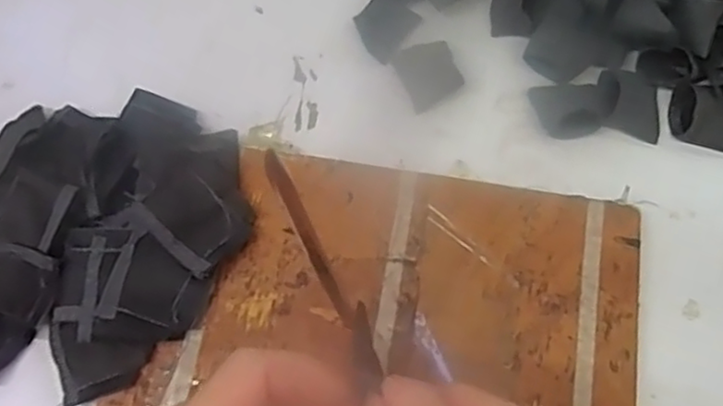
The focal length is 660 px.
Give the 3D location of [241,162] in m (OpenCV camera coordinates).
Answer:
(-0.068, -0.024, 0.391)

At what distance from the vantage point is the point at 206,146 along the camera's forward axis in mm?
393

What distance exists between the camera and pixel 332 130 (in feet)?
1.34

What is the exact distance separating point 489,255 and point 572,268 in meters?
0.05

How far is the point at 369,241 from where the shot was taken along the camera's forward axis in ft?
1.23

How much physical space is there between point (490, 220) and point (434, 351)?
78 mm

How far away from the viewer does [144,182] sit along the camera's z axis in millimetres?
379

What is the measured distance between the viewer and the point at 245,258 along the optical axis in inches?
14.77

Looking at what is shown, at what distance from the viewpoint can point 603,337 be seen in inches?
14.00

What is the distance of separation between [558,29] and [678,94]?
0.09 meters

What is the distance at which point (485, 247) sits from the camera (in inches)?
14.64

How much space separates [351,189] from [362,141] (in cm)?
3.6

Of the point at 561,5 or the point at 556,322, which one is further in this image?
the point at 561,5

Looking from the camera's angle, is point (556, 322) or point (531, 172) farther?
point (531, 172)

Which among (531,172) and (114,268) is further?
(531,172)

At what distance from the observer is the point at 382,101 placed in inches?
16.28

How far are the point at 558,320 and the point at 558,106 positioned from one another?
132 millimetres

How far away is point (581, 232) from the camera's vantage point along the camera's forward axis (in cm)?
37.1

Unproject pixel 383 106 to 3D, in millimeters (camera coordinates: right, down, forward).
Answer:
(15, -61, 412)

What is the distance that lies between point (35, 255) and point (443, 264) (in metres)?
0.22

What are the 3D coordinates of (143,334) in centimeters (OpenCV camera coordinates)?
(-11.0, 6.6, 35.9)
